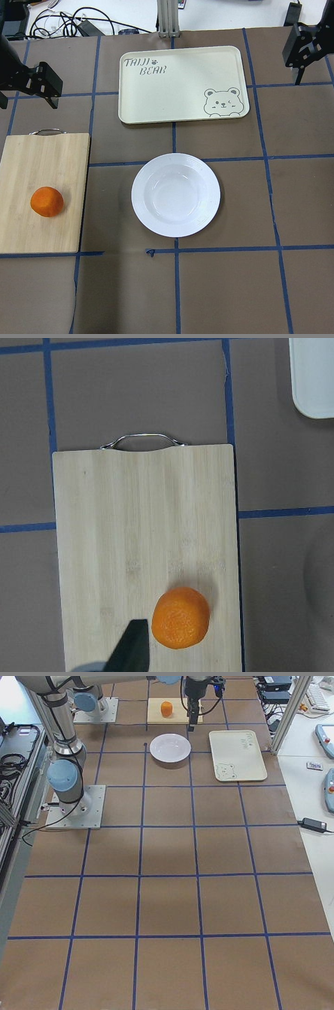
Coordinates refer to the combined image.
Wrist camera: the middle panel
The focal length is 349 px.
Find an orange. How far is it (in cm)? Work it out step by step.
Pixel: (181, 616)
Edges: (177, 648), (185, 586)
Span in the image = √((185 - 177)² + (648 - 586)²) = 63 px
Physical span ≈ 7.5 cm
Distance = focal length · physical span / span in the image = 349 · 7.5 / 63 = 41.5 cm
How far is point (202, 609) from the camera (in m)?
0.42
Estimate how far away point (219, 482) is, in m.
0.46
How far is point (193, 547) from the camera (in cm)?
46.8
